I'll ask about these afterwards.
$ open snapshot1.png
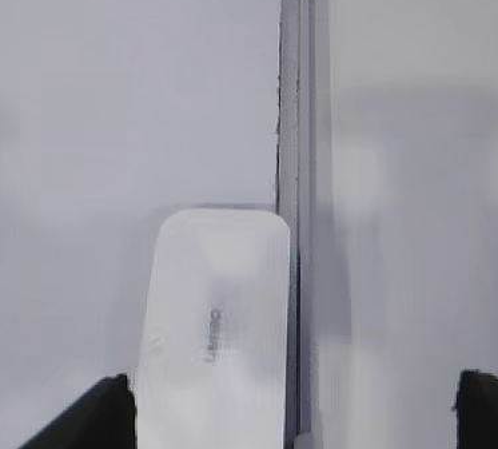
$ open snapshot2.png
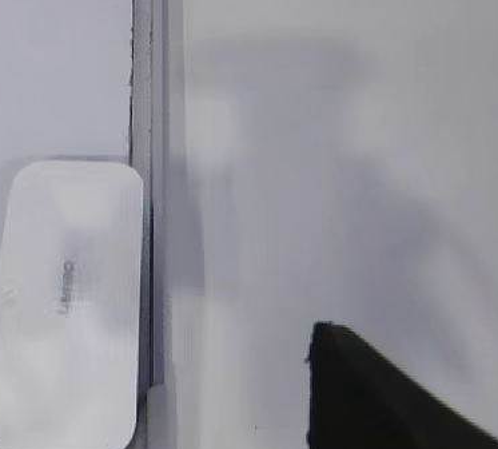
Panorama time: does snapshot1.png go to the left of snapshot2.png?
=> Yes.
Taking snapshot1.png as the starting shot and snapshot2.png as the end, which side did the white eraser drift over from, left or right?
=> Right.
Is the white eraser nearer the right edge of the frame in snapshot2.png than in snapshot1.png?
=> No.
